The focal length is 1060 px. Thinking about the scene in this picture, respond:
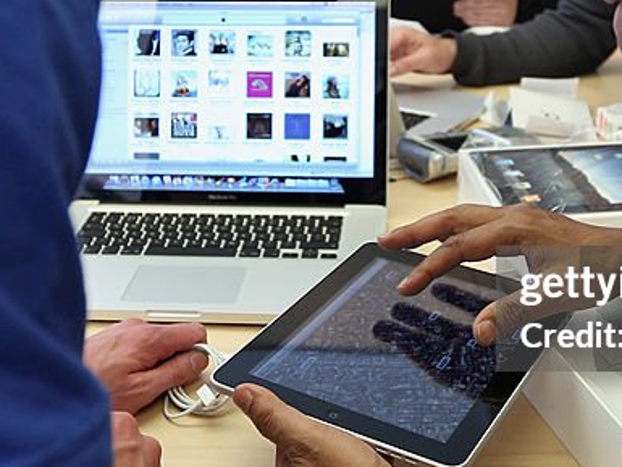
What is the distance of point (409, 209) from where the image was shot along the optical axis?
1.53 m

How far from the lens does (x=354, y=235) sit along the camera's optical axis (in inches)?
54.2

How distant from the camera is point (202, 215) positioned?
4.70 feet

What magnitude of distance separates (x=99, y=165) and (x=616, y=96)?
3.54 feet

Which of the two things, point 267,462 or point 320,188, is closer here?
point 267,462

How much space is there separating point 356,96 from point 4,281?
3.40ft

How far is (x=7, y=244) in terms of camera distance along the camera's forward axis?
414mm

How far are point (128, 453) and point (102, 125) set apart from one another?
2.25 feet

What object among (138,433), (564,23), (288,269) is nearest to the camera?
(138,433)

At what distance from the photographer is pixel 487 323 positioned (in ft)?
3.21

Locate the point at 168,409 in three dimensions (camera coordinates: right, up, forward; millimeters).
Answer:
(-140, -171, 1073)

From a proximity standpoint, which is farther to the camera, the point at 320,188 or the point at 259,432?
the point at 320,188

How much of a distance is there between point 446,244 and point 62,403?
2.22 ft

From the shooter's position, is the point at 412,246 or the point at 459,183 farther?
the point at 459,183

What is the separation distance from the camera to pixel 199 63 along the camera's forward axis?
142 centimetres

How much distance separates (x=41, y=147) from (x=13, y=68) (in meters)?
0.03

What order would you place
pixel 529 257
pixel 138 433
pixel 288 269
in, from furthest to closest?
pixel 288 269
pixel 529 257
pixel 138 433

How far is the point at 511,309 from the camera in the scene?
39.8 inches

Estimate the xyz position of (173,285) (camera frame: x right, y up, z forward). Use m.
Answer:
(-0.16, -0.06, 1.28)

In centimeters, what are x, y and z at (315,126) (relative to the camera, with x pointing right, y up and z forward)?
(1, 15, 143)

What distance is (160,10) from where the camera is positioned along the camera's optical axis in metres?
1.40

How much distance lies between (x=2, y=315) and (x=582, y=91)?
1.82 metres

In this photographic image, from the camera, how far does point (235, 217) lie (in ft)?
4.67
